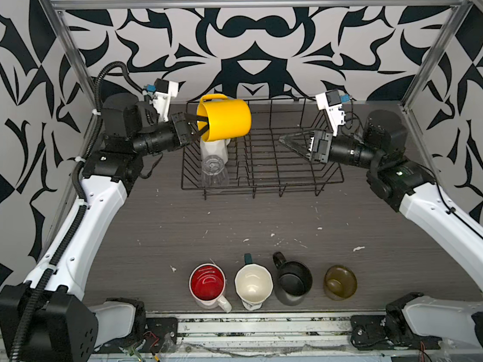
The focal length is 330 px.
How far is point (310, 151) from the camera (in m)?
0.618
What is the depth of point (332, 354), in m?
0.731
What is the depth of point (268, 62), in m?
1.146
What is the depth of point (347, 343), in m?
0.756
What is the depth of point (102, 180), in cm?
52.3
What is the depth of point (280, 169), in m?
1.026
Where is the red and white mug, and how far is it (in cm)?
(206, 281), 81.5 cm
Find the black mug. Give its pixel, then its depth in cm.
(295, 278), 83.0 cm
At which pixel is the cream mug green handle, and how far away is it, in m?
(254, 284), 0.810 m
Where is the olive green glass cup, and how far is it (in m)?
(340, 281), 0.822 m
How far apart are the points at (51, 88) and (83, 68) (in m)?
0.166
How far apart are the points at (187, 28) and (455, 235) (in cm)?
88.8
